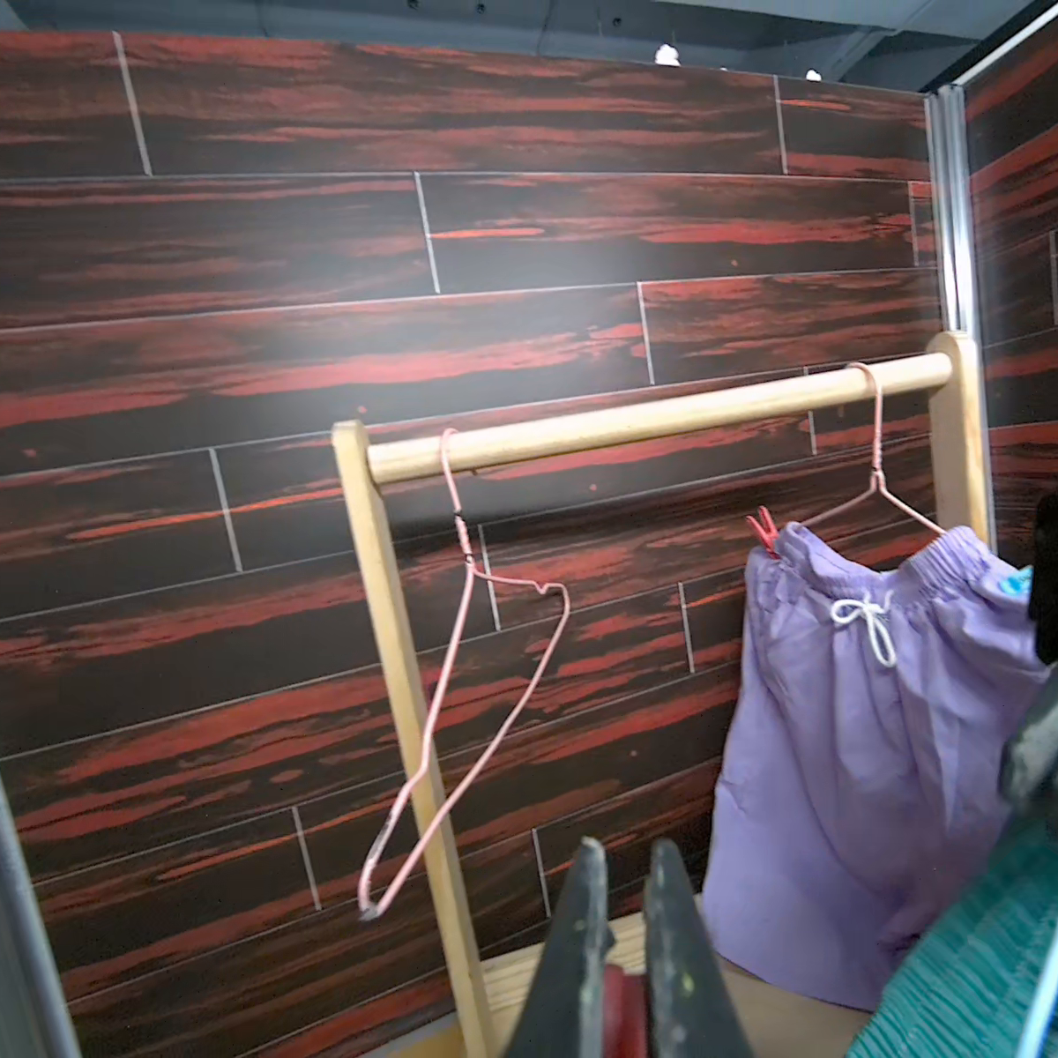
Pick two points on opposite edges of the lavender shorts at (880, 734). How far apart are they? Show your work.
True size ~ 40.5 cm
Edges: (844, 1004), (904, 563)
Size in pixels = sqrt((904 - 844)**2 + (1004 - 563)**2) = 445 px
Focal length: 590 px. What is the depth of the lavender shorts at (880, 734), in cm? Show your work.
Distance = focal length * true size / size in pixels = 590 * 40.5 / 445 = 53.7 cm
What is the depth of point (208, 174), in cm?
51.9
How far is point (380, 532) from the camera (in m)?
0.42
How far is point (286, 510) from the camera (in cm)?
55.9
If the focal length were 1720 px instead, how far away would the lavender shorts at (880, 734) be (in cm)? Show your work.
Distance = focal length * true size / size in pixels = 1720 * 40.5 / 445 = 156.5 cm
